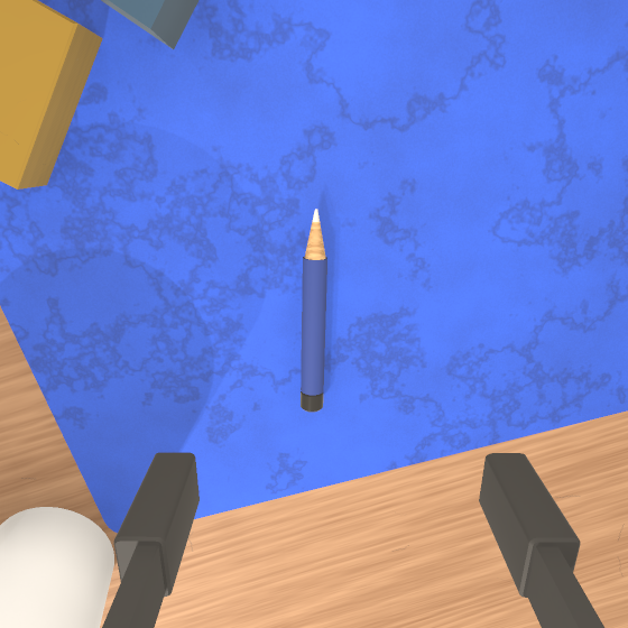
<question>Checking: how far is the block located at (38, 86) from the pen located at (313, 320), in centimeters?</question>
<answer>13.1 centimeters</answer>
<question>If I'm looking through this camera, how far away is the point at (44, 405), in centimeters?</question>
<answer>23.6 centimeters</answer>
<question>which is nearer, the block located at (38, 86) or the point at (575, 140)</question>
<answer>the block located at (38, 86)</answer>
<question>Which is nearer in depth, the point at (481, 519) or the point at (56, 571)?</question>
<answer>the point at (56, 571)</answer>
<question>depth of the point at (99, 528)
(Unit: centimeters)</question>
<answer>25.5 centimeters</answer>
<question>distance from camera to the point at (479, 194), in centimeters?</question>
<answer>21.4 centimeters</answer>
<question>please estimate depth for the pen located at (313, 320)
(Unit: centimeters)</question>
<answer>21.6 centimeters</answer>
